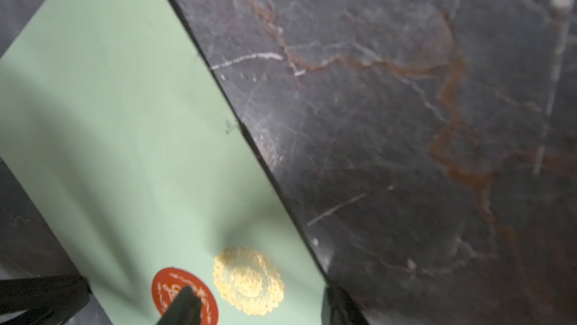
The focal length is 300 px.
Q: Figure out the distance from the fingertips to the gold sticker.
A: 0.011 m
